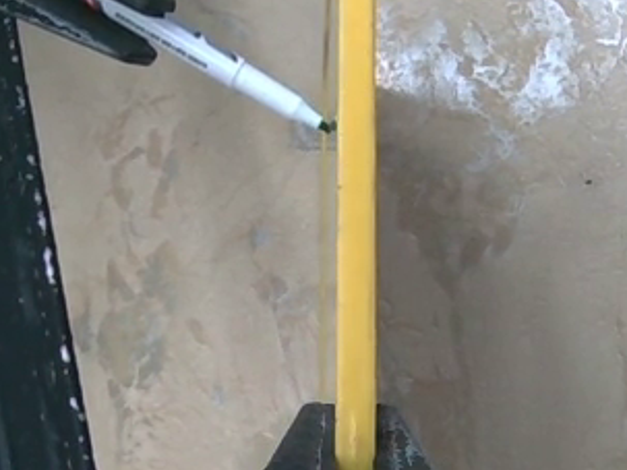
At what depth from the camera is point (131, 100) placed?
398mm

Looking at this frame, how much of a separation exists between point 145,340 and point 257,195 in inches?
3.23

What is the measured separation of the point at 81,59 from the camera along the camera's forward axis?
0.42 metres

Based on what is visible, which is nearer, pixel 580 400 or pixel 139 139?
pixel 580 400

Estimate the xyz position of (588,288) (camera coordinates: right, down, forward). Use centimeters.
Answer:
(9.7, 1.9, 28.2)

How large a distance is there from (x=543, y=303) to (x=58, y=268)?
0.23 metres

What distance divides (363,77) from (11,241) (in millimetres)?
329

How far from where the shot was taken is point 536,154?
301mm

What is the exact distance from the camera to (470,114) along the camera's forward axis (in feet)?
1.04

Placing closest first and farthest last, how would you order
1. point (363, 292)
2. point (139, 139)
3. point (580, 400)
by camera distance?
point (363, 292), point (580, 400), point (139, 139)

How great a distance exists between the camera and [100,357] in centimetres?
37.5

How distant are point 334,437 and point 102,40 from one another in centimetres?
16.7

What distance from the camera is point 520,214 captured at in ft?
0.98

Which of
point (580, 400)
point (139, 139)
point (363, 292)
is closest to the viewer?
point (363, 292)

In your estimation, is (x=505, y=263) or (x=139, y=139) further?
(x=139, y=139)

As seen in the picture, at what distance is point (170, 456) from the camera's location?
346mm

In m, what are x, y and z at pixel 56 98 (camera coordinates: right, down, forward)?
(-0.127, -0.067, 0.421)

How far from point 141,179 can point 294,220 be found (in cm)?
8.5

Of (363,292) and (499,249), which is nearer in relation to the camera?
(363,292)

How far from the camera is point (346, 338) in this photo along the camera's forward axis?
11.3 cm

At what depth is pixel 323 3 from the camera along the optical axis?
1.179 feet

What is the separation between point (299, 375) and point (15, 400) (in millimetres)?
150

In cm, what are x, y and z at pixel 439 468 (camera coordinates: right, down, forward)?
(4.7, 8.6, 29.2)
